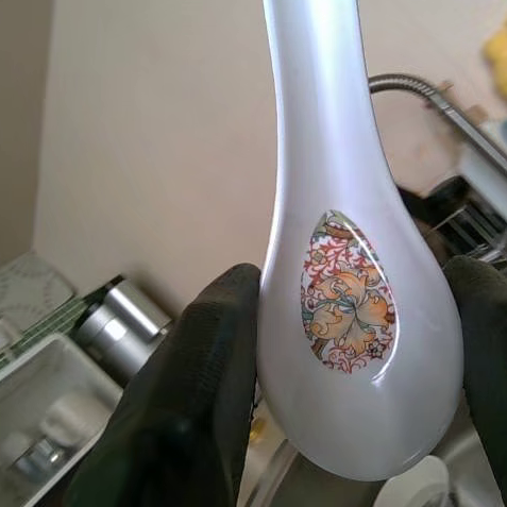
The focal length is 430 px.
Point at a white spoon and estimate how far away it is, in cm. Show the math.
Pixel: (350, 264)
Edges: (359, 31), (359, 478)
Size in the image = 478 - 31 = 447 px
Actual size ≈ 9.6 cm
Depth = focal length * actual size / size in the image = 430 * 9.6 / 447 = 9.2 cm
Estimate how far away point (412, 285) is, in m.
0.089
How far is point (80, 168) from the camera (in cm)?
90.2
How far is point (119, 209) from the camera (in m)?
0.910
